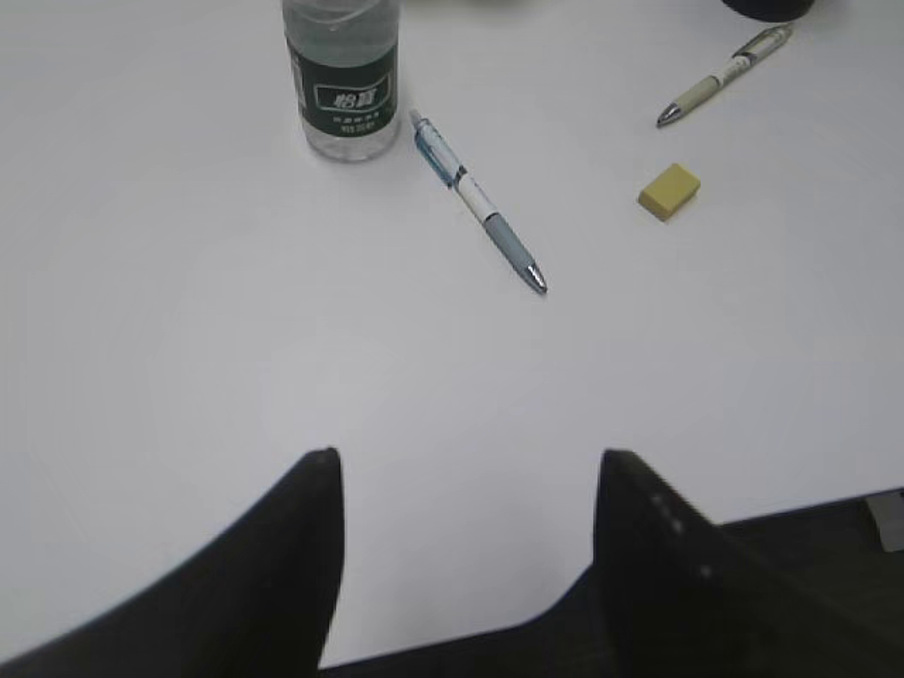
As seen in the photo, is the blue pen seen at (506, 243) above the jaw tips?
yes
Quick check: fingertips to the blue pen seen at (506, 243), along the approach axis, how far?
around 0.284 m
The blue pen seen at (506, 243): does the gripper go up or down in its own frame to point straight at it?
down
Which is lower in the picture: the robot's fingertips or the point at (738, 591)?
the point at (738, 591)
